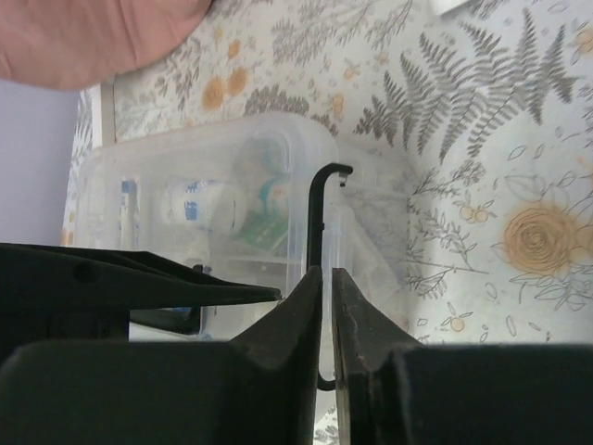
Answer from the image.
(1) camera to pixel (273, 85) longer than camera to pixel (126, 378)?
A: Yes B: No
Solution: A: Yes
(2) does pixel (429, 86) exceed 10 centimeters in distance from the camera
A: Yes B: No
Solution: A: Yes
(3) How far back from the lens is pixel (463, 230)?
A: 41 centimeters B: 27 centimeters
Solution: B: 27 centimeters
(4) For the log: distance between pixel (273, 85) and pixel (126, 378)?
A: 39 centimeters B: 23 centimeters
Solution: A: 39 centimeters
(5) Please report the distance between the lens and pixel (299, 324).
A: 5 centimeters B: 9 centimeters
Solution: B: 9 centimeters
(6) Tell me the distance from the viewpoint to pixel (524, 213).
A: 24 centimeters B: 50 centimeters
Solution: A: 24 centimeters
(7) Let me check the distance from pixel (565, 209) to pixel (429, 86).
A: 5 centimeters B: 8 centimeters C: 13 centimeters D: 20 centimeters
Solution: C: 13 centimeters
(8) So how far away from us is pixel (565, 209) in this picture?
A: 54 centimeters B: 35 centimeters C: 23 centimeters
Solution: C: 23 centimeters
